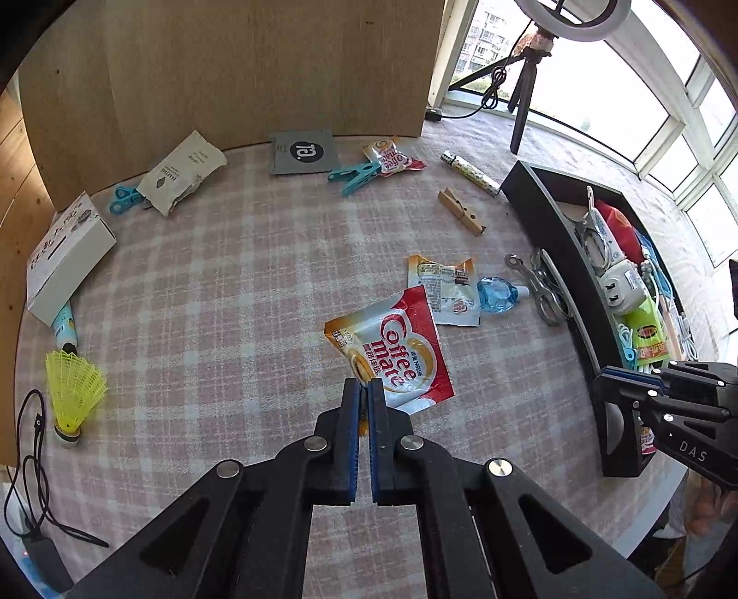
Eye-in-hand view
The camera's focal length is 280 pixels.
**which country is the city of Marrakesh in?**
Marrakesh is in Morocco.

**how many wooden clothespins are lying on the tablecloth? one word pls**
One

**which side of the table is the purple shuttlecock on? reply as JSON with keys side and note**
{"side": "left", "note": "the shuttlecock is yellow, not purple"}

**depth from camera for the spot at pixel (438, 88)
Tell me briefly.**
Somewhere near 327 millimeters.

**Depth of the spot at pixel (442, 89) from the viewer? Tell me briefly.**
328 millimeters, roughly.

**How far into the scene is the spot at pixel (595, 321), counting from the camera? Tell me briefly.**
I'd estimate 192 millimeters.

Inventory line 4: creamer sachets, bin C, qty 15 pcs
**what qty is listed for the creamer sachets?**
The listed quantity is 15 pcs.

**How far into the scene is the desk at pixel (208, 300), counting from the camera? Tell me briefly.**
Looks like 193 millimeters.

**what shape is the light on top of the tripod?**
A ring, open in the middle

